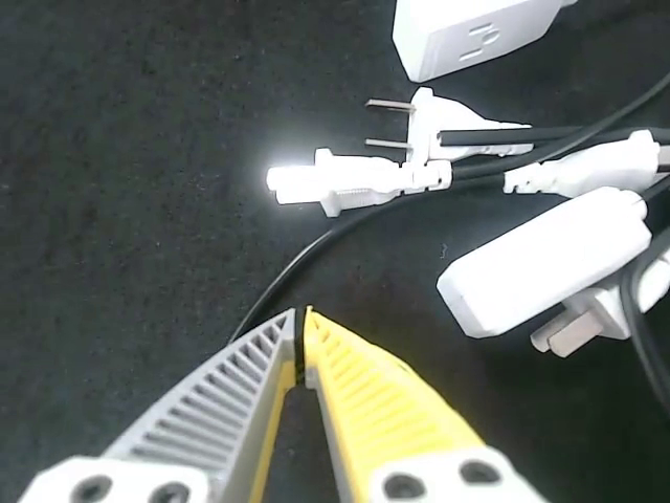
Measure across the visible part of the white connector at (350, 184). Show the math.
Actual size ~ 4.4 cm
Opposite edges: (267, 176), (417, 192)
Size in the image = sqrt((417 - 267)**2 + (192 - 176)**2) = 151 px
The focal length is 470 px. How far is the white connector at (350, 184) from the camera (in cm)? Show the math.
Distance = focal length * actual size / size in the image = 470 * 4.4 / 151 = 13.7 cm
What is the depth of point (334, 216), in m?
0.149
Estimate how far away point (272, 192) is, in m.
0.154
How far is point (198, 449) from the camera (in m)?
0.081
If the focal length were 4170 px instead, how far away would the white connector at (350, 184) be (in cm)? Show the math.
Distance = focal length * actual size / size in the image = 4170 * 4.4 / 151 = 121.5 cm
